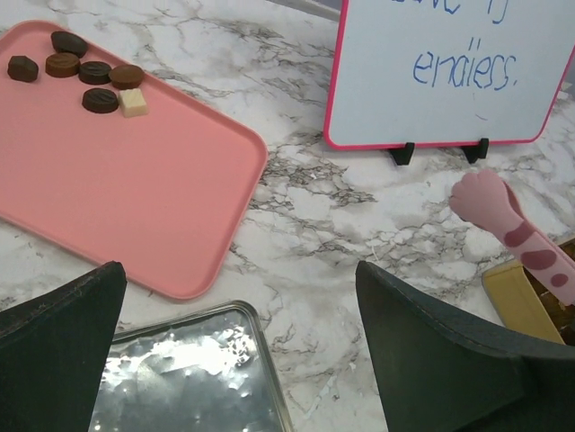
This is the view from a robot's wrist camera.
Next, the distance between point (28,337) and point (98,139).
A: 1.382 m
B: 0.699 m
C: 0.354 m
C

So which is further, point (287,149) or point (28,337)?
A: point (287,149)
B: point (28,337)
A

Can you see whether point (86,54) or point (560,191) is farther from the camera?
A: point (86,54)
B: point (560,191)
B

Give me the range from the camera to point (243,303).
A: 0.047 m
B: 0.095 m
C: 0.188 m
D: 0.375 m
D

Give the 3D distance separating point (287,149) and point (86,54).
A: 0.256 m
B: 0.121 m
A

